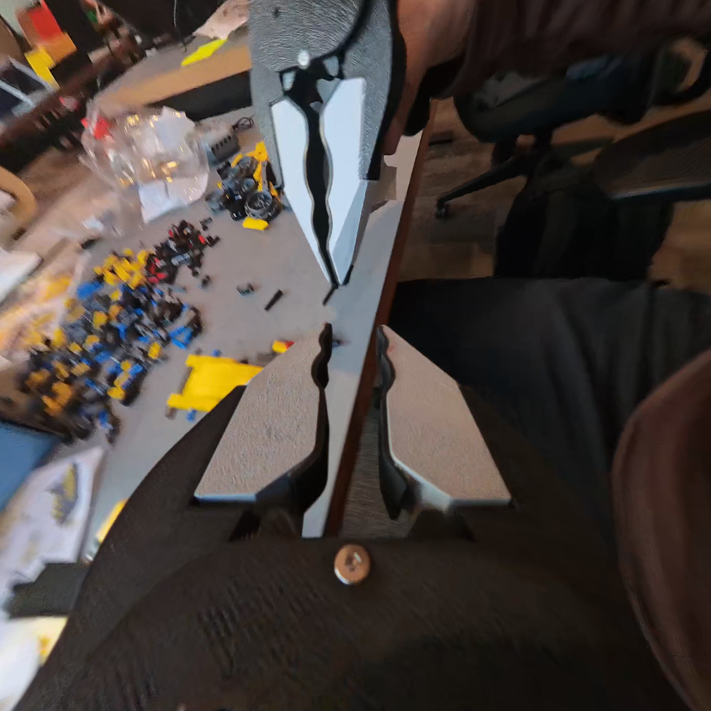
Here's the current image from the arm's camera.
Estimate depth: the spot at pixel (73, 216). 42.8 centimeters
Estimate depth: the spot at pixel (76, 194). 62.9 centimeters
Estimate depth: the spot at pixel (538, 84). 71.1 centimeters
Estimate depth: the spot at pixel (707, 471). 16.1 centimeters
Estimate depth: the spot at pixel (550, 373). 26.1 centimeters
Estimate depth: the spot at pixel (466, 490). 6.5 centimeters
